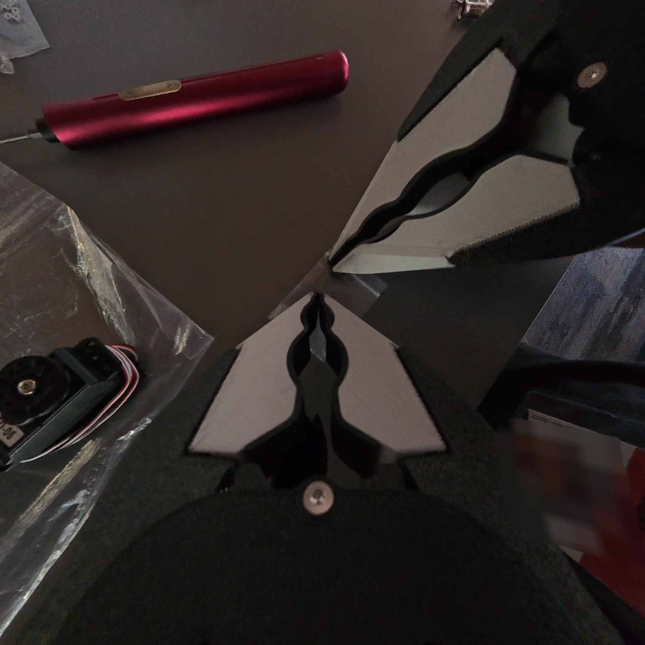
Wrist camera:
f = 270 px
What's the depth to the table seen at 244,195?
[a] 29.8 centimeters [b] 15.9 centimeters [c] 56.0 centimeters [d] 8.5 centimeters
[b]
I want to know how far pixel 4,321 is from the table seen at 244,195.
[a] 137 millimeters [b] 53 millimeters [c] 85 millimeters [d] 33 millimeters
[a]
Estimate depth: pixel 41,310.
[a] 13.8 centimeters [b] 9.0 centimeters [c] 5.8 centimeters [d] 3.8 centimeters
[a]
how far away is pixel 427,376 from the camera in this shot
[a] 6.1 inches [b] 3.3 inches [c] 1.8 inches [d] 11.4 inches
[b]
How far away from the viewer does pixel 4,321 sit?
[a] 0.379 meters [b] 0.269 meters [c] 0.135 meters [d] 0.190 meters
[c]
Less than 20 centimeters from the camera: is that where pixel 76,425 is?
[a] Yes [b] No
[a]
